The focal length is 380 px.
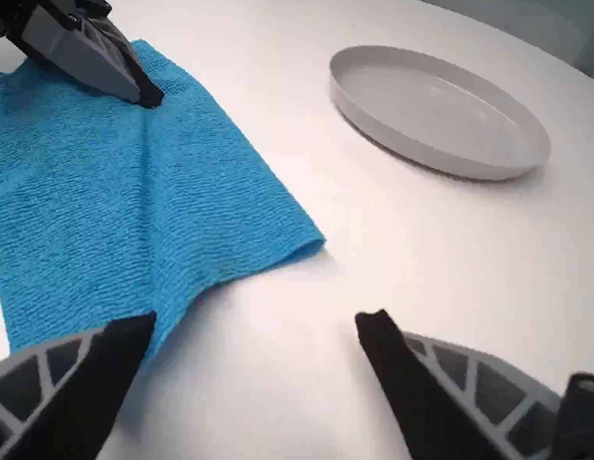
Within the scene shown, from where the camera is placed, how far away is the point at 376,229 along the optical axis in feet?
0.668

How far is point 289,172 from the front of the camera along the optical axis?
0.724 ft

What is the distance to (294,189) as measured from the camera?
21.2cm

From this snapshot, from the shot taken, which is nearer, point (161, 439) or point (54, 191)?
point (161, 439)

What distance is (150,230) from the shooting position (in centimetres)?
16.3

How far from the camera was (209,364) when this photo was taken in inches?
5.24

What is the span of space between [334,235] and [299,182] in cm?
4.2

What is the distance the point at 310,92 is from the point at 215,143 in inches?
4.80

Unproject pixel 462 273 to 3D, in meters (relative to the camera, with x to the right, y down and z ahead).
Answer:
(0.085, 0.022, 0.195)

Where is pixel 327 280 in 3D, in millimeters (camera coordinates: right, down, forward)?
(14, 23, 172)

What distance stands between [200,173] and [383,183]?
0.111 meters

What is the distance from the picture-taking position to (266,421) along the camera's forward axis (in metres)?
0.124

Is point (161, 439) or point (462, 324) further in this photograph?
point (462, 324)

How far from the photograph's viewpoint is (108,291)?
0.456 ft

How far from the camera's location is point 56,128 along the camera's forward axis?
0.195m

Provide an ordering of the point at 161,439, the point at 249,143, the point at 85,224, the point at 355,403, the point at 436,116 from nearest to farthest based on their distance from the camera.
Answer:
1. the point at 161,439
2. the point at 355,403
3. the point at 85,224
4. the point at 249,143
5. the point at 436,116

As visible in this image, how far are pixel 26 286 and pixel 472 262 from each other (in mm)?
210

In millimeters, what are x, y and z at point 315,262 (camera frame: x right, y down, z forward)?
(9, 15, 178)

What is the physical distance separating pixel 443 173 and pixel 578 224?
4.08 inches

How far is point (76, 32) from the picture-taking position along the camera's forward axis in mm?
184

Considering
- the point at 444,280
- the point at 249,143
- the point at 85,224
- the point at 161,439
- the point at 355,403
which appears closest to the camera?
the point at 161,439

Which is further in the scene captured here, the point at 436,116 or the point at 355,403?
the point at 436,116

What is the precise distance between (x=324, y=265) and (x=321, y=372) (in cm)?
5.2
